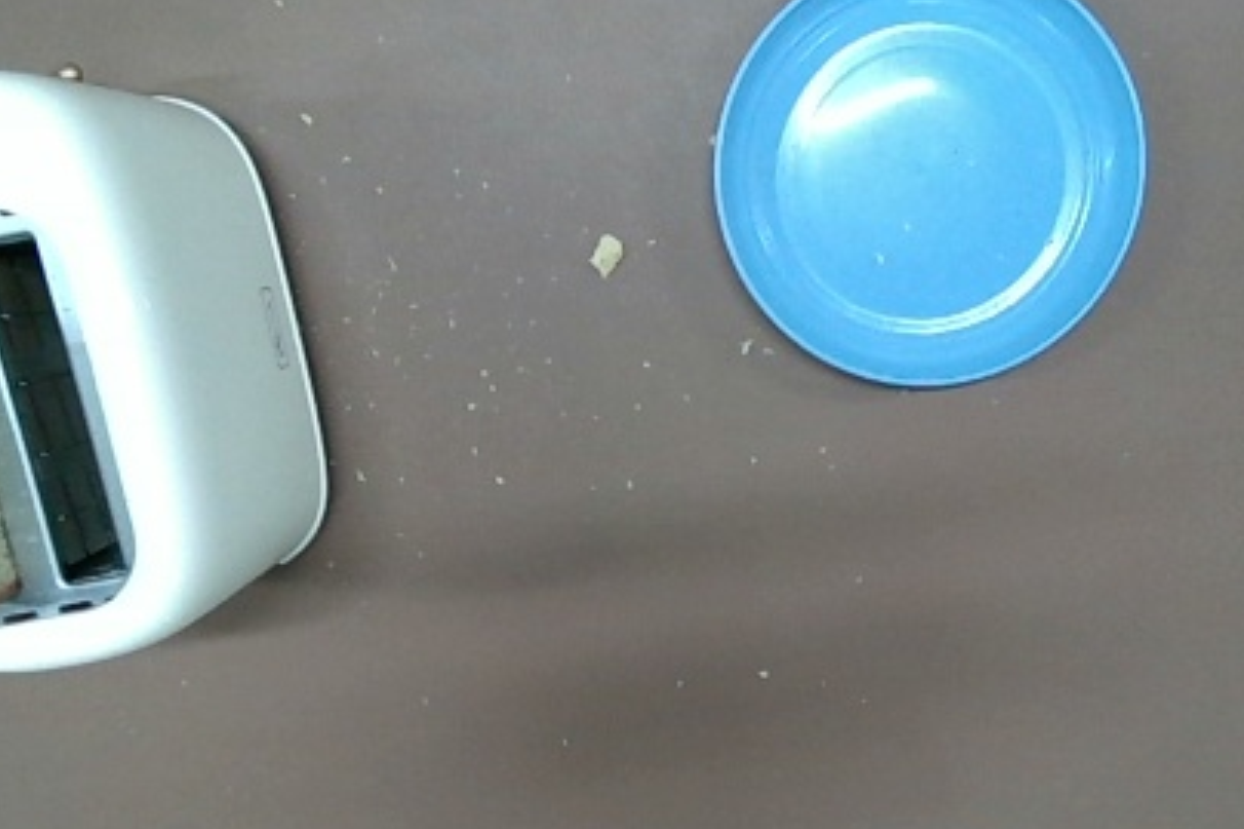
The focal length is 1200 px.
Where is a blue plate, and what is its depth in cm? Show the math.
Pixel: (931, 140)
Edge pixels: (715, 164), (1143, 164)
Size in pixels = 1143 - 715 = 428 px
Real size ≈ 19.8 cm
Distance from the camera = focal length × real size / size in pixels = 1200 × 19.8 / 428 = 55.5 cm
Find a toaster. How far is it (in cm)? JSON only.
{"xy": [81, 223], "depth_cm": 42.4}
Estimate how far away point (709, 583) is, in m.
0.609
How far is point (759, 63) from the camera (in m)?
0.548
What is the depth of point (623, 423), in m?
0.596
